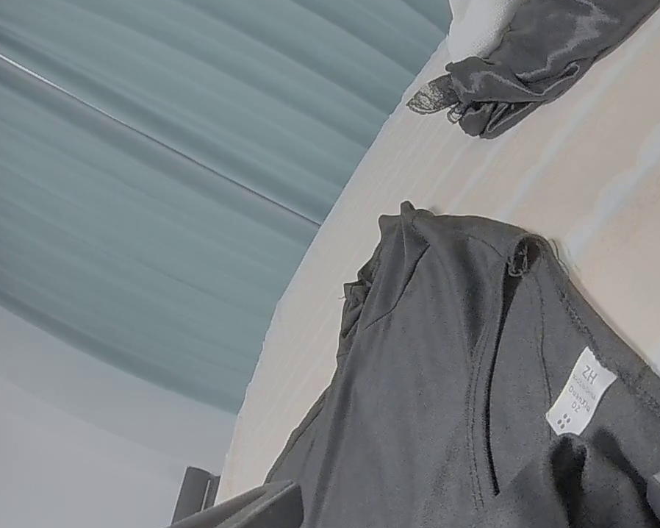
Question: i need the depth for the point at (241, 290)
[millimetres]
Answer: 2097 mm.

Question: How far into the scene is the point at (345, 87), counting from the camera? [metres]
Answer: 1.509 m.

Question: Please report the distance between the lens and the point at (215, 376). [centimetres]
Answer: 250.0 cm.

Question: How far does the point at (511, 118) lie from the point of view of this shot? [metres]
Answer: 0.267 m.

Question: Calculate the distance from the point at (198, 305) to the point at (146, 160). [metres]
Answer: 0.811 m.

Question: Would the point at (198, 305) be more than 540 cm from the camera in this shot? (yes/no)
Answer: No.

